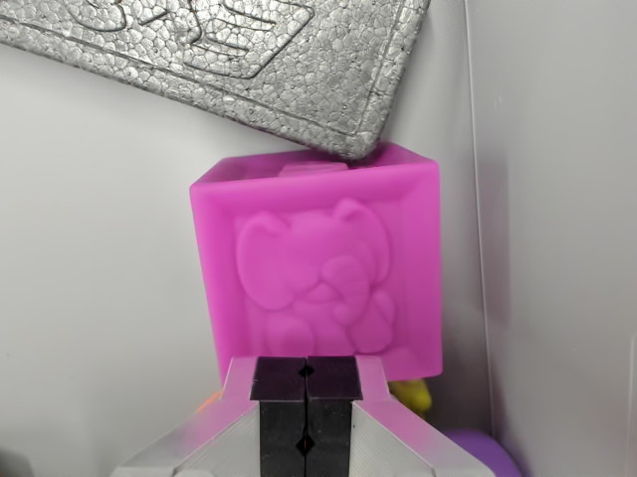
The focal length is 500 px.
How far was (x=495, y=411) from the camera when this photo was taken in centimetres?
17.2

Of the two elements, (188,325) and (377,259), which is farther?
(188,325)

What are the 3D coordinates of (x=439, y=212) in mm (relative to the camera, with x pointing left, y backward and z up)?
(-25, -113, 6)

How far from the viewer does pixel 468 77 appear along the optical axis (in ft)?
0.47

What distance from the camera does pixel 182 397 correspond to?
7.09 inches

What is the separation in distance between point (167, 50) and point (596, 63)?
95 mm

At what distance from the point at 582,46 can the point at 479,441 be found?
114 millimetres

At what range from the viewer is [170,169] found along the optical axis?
159mm

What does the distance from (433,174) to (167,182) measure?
89 mm

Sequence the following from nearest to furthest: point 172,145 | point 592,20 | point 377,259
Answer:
point 592,20 → point 377,259 → point 172,145

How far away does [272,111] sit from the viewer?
0.13 metres

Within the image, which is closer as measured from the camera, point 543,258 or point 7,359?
point 543,258

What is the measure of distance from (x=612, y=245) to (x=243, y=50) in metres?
0.09

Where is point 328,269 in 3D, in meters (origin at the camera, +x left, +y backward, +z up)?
(-0.001, -0.116, -0.007)

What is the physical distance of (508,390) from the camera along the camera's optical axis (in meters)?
0.16

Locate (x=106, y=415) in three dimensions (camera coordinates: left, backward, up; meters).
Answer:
(0.078, -0.181, -0.063)

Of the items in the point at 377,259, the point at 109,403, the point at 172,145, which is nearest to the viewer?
the point at 377,259

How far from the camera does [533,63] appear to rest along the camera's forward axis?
11.0cm

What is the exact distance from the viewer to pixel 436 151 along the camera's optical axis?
0.15 m

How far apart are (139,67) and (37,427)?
13.6cm

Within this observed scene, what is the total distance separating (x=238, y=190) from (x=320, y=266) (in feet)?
0.08

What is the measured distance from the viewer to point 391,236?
115mm

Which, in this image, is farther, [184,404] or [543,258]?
[184,404]
